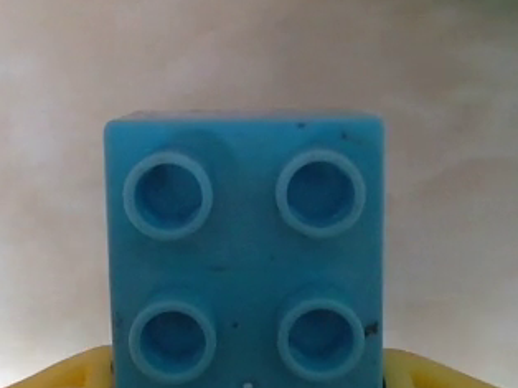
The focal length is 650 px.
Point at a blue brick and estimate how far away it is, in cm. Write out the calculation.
Position in the image: (244, 218)
Edge pixels: (113, 322), (381, 322)
Size in pixels = 381 - 113 = 268 px
Actual size ≈ 3.0 cm
Distance = focal length × actual size / size in pixels = 650 × 3.0 / 268 = 7.3 cm
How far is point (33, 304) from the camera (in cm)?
12.6
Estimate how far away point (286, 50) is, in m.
0.130
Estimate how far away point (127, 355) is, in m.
0.073
